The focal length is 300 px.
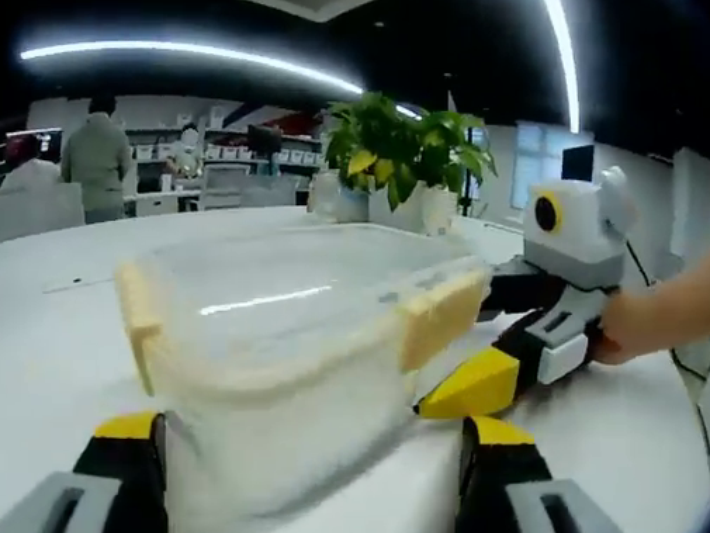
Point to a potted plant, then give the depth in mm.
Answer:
(405, 158), 547 mm

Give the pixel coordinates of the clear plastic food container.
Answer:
[293, 341]

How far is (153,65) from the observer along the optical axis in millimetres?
3039

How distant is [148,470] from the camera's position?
5.5 centimetres

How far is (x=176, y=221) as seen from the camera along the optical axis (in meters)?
0.640

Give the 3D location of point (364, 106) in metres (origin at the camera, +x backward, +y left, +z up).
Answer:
(-0.523, -0.027, 0.313)

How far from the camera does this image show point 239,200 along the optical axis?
2538mm

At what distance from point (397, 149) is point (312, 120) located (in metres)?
6.177

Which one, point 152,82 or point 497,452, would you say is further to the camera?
point 152,82

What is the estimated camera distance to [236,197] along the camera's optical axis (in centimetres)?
253.7

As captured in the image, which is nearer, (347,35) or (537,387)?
(537,387)

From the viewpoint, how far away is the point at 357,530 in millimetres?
72

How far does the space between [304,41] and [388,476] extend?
431.9 cm

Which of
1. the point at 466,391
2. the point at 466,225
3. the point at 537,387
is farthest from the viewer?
the point at 466,225

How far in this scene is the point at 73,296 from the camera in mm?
194

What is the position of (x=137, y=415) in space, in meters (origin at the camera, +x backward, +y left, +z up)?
(-0.077, 0.079, -0.055)

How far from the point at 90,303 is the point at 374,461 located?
0.882ft

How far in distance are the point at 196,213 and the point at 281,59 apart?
4006mm

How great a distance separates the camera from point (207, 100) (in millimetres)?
4779

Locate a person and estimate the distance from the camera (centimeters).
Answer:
(96, 155), 142.7 centimeters
